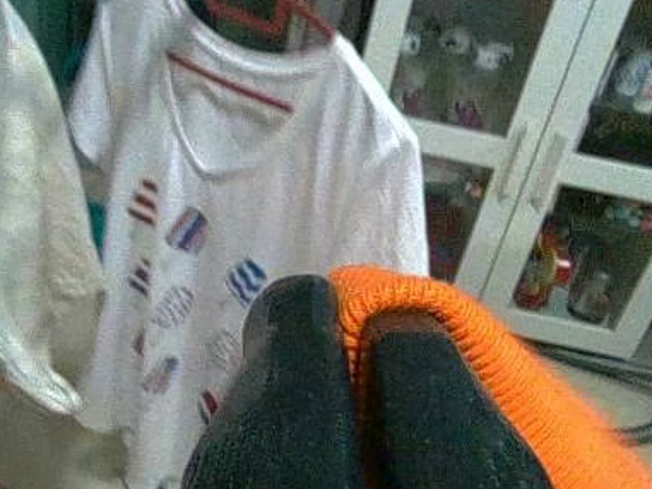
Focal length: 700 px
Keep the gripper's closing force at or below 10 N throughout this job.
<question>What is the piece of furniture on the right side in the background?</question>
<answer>A white cabinet with glass doors</answer>
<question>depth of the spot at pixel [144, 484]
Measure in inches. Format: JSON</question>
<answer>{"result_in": 30.5}</answer>
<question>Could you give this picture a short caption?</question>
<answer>A black gripper holds an orange ribbed fabric item near hanging white clothes and a glass-fronted cabinet.</answer>
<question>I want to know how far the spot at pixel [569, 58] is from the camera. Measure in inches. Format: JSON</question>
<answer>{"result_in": 46.3}</answer>
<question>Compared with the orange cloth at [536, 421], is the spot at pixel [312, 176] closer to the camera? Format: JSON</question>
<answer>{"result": false}</answer>
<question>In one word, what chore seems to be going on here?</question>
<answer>Laundry</answer>
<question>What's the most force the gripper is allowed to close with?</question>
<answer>10 N</answer>
